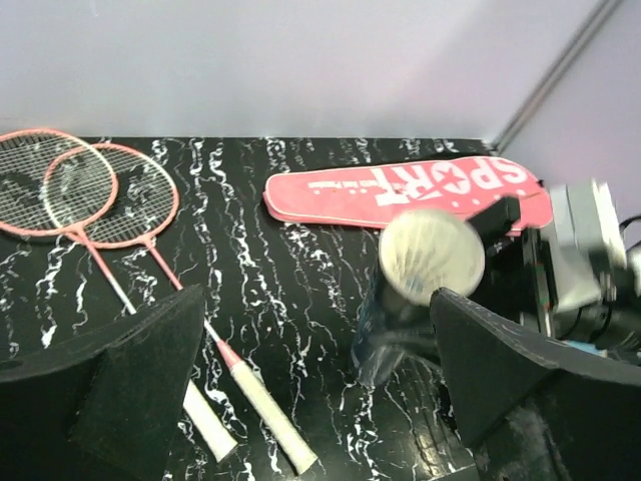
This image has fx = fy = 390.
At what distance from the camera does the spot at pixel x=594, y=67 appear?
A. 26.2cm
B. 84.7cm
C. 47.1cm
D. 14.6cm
B.
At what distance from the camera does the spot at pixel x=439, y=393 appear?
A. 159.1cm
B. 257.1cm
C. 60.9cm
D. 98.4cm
C.
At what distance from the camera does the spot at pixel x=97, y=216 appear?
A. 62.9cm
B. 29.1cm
A.
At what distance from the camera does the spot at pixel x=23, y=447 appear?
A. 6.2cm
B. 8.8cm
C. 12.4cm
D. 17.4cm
A.
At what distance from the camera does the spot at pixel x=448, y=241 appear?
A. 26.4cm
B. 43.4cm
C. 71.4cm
A.
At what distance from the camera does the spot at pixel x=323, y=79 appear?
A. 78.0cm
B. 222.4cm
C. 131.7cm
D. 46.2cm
A.
